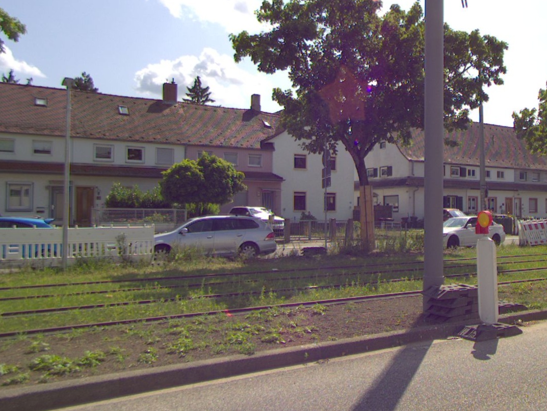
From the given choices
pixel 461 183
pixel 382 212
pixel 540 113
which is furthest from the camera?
pixel 461 183

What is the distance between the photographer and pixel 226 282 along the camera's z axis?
10522mm

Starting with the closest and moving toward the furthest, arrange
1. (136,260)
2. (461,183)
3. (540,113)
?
1. (136,260)
2. (540,113)
3. (461,183)

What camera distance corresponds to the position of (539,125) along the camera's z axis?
2605 centimetres

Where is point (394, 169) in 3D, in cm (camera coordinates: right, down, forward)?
(1042, -292, 4207)

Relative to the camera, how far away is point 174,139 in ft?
108

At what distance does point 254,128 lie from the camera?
123 feet

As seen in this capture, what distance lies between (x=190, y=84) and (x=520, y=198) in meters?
50.9

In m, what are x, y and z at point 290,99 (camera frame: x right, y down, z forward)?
(0.68, -3.82, 18.91)

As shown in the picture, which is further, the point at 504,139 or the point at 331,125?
the point at 504,139

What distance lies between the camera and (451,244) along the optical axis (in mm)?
18194

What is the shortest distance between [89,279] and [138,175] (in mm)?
21505

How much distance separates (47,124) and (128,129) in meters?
4.38

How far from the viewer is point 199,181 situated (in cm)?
2389

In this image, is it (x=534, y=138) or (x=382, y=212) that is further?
(x=382, y=212)

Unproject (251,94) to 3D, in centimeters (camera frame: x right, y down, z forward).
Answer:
(-165, -838, 3988)

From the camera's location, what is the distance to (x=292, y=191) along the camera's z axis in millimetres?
36622

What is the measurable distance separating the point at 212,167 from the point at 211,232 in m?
9.17

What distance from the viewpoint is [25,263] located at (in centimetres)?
1307

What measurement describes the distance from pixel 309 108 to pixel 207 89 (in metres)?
63.2

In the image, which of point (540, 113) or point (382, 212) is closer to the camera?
point (540, 113)

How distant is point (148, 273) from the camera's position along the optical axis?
12218mm

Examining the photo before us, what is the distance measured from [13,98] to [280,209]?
57.4 feet
